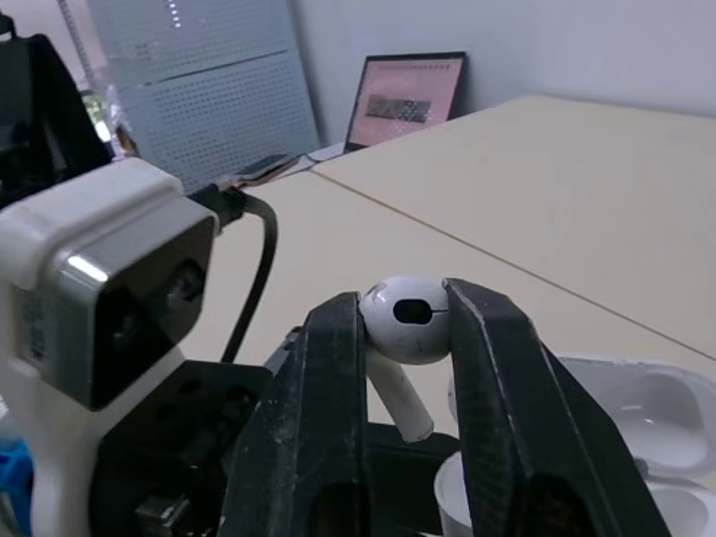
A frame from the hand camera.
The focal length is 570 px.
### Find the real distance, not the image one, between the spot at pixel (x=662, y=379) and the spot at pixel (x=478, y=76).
approx. 98.0 centimeters

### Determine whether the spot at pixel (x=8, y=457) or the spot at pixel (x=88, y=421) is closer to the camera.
the spot at pixel (x=88, y=421)

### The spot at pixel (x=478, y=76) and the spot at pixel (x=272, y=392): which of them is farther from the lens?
the spot at pixel (x=478, y=76)

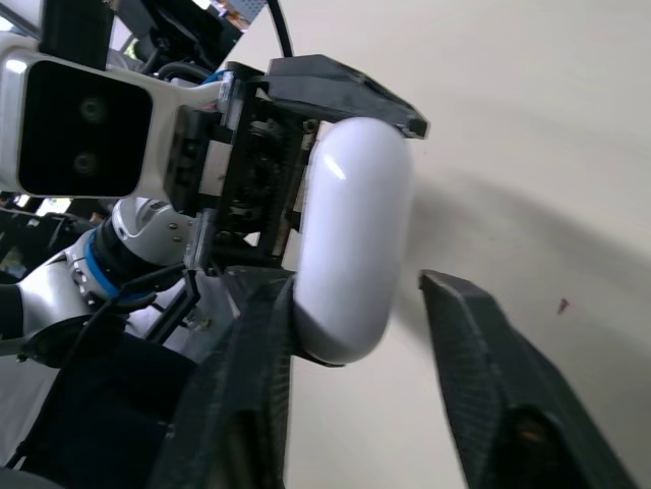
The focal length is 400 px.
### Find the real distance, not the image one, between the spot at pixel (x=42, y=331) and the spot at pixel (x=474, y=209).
approx. 31.1 centimeters

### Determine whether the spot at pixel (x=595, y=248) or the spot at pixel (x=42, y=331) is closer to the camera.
the spot at pixel (x=595, y=248)

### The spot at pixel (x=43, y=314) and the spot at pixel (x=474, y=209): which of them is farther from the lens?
the spot at pixel (x=43, y=314)

